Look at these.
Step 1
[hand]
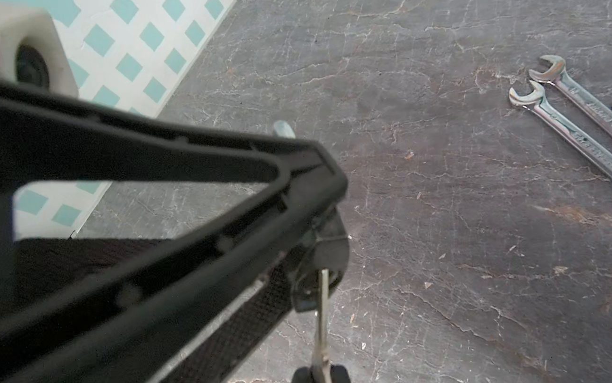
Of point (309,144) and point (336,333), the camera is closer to point (309,144).
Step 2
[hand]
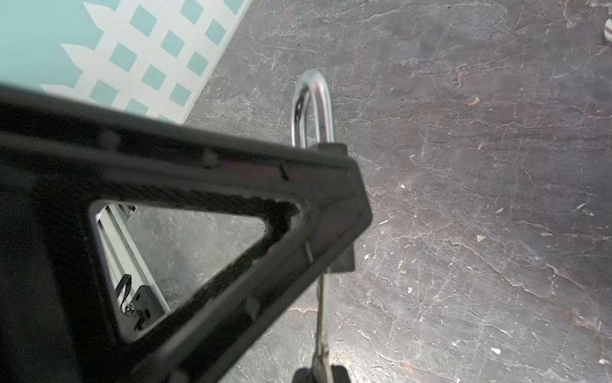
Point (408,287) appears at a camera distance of 10.2 inches.
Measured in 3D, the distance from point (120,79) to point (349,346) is 19.8 inches.
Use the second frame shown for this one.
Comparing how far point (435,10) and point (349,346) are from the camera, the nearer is point (349,346).
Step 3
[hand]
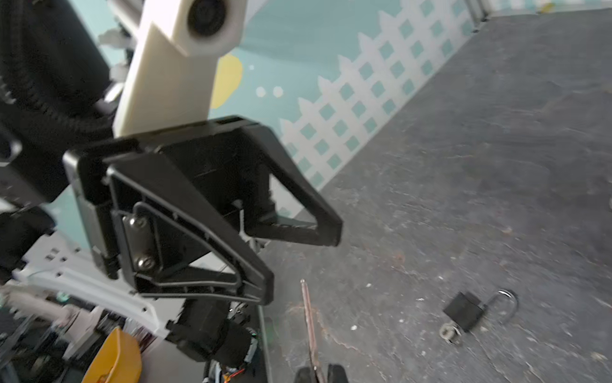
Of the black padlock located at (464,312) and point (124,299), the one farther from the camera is point (124,299).
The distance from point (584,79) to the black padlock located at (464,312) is 13.1 inches.
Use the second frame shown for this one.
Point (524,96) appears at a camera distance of 9.9 inches.
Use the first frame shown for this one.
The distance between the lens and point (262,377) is 10.6 inches.
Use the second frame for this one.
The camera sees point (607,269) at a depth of 7.6 inches.
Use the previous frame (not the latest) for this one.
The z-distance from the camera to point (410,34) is 13.0 inches.
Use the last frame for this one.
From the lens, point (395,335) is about 14.5 inches away.
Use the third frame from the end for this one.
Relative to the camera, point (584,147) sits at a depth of 8.9 inches.
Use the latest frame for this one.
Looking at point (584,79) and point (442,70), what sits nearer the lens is point (584,79).
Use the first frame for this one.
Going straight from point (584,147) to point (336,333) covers 9.1 inches.
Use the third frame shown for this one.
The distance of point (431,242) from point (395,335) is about 4.9 inches.
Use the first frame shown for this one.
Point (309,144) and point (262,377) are 10.0 inches apart.
